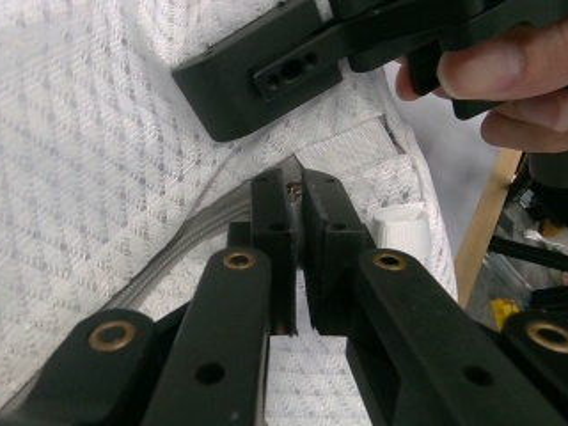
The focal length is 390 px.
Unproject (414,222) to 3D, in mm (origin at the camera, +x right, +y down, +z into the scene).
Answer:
(41, 3, 124)

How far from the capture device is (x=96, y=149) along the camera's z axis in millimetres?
114

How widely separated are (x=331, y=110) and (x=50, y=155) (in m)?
0.086

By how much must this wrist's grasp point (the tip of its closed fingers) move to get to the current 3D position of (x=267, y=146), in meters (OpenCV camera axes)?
(-0.010, -0.023, 0.012)

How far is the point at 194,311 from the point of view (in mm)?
62

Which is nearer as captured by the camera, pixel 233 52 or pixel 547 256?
pixel 233 52

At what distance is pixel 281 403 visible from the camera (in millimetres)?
124

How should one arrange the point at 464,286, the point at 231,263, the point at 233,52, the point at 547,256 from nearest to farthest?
the point at 231,263, the point at 233,52, the point at 464,286, the point at 547,256

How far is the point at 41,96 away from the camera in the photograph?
0.110 m

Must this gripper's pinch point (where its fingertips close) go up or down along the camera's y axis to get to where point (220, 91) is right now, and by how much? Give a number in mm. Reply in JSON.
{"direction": "up", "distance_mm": 34}

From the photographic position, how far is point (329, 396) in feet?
0.437

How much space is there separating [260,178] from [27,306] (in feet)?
0.237

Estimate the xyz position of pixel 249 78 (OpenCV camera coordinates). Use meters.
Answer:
(-0.009, -0.035, 0.101)

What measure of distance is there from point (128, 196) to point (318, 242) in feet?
0.213

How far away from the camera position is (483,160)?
24.4 centimetres

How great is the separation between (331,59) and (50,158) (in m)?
0.084

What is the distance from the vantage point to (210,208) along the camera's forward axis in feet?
0.391

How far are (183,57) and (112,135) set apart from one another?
3.3 cm

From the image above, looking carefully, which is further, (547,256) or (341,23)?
(547,256)

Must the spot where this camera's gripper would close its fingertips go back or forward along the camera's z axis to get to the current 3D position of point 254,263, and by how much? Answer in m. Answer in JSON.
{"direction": "back", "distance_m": 0.037}

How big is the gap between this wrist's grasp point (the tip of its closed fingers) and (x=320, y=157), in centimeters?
2.7

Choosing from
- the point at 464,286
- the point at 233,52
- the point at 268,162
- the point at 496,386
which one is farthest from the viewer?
the point at 464,286

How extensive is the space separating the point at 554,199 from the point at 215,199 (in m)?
1.689

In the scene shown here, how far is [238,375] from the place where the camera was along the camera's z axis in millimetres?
51

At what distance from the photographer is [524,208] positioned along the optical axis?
1604 mm

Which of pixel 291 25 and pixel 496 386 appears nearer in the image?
pixel 496 386

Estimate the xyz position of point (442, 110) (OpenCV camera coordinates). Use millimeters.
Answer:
(97, -63, 240)
